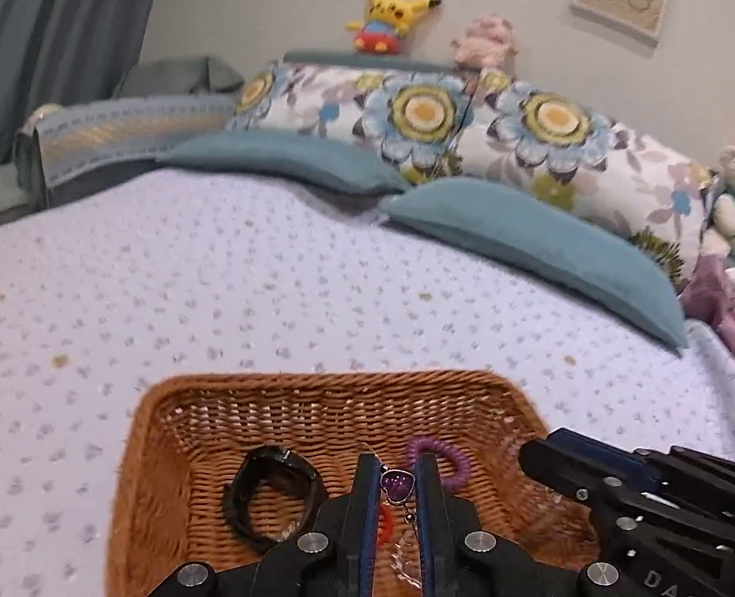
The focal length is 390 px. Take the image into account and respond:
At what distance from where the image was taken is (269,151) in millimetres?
807

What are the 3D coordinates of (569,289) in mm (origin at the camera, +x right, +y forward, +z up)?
(372, 664, 28)

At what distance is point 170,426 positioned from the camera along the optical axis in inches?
9.35

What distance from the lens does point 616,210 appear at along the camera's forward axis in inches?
28.38

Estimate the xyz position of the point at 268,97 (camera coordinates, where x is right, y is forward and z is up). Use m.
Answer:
(-0.298, 1.040, 0.605)

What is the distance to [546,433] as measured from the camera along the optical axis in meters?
0.252

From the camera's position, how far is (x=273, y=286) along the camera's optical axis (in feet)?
1.740

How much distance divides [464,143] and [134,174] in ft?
2.760

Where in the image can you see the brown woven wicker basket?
(154, 501)

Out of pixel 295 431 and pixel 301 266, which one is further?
pixel 301 266

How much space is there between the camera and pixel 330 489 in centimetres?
24.6

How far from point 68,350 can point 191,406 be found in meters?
0.206

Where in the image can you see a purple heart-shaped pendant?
(397, 484)

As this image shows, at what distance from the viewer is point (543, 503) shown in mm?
227

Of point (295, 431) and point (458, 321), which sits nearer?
point (295, 431)

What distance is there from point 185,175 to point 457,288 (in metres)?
0.712

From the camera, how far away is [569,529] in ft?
0.653

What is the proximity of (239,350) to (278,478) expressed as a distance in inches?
7.30

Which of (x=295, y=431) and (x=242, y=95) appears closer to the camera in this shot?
(x=295, y=431)
